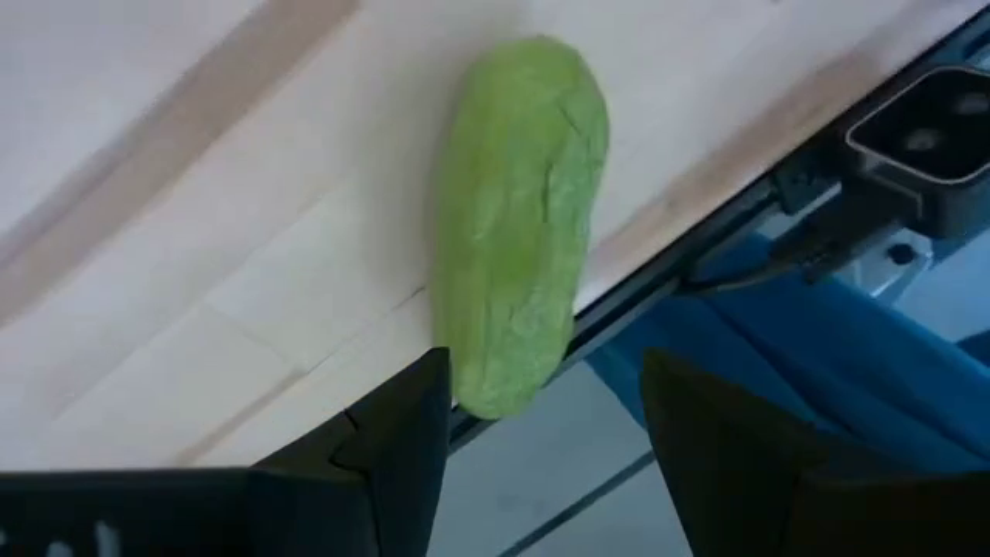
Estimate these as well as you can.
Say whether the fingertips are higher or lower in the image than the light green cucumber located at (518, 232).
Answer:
lower
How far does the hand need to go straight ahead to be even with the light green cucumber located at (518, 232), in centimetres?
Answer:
3.2 centimetres
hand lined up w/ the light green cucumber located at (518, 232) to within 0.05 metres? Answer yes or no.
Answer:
yes
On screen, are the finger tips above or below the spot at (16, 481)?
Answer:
above
